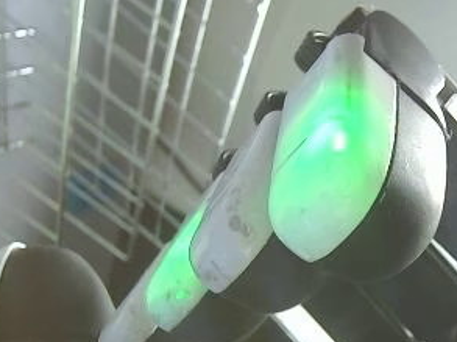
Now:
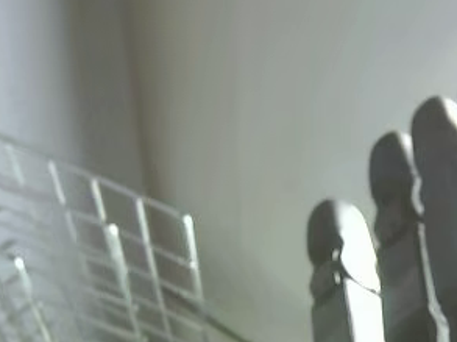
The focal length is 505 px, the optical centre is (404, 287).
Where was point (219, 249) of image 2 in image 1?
[229, 83]
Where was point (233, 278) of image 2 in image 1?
[232, 123]
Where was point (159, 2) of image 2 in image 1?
out of view
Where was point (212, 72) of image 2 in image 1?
out of view
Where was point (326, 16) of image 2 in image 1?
out of view
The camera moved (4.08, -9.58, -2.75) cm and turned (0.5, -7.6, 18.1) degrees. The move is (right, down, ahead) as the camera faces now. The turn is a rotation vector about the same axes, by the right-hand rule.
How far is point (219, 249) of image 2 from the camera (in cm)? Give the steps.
Match in image 1: (229, 83)
Lens distortion: small
With the camera's turn undone = (229, 83) rotated by (-0.5, 7.6, -18.1) degrees = (250, 148)
Shift in y = 148 - 249 = -101 px
Pixels from centre = 148 - 287 = -139 px
Depth = (focal length × move down - pixels from centre × move ahead) / shift = (505 × (-9.58) - (-139) × (-2.75)) / (-101) = (-4837.9 - 382.25) / (-101) = -5220.15 / (-101) = 51.7 cm
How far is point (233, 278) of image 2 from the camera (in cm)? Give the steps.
Match in image 1: (232, 123)
Lens distortion: small
With the camera's turn undone = (232, 123) rotated by (-0.5, 7.6, -18.1) degrees = (264, 183)
Shift in y = 183 - 278 = -95 px
Pixels from centre = 183 - 287 = -104 px
Depth = (focal length × move down - pixels from centre × move ahead) / shift = (505 × (-9.58) - (-104) × (-2.75)) / (-95) = (-4837.9 - 286) / (-95) = -5123.9 / (-95) = 53.9 cm
